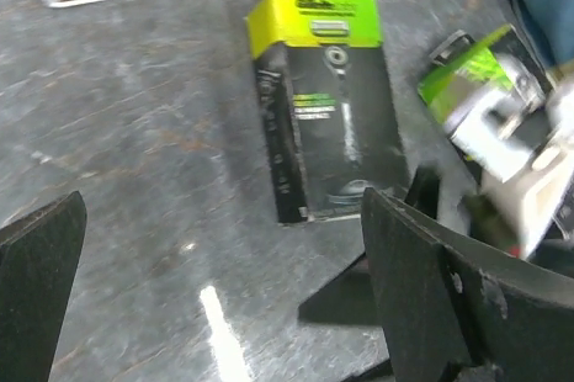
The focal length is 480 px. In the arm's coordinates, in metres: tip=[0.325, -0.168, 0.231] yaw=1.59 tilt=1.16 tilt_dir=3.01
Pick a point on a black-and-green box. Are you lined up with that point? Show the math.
Black-and-green box: pixel (325, 97)
Where the gripper would land, going straight down: (127, 241)
Error right in the image: about 0.138 m
Error up in the image: about 0.107 m
Image right, in the arm's axes = (cos(yaw), sin(yaw)) = (cos(1.59), sin(1.59)) = (-0.019, 1.000)
Image up, in the arm's axes = (-sin(yaw), cos(yaw)) = (-1.000, -0.019)
Move = error right * image right + error up * image up = 0.138 * (-0.019, 1.000) + 0.107 * (-1.000, -0.019) = (-0.110, 0.136) m
New position = tip + move = (0.325, -0.168) + (-0.110, 0.136) = (0.215, -0.032) m
Distance to move = sqrt((-0.110)^2 + 0.136^2) = 0.175 m
Lined up (within 0.02 m)? 0.175 >= 0.02, so no
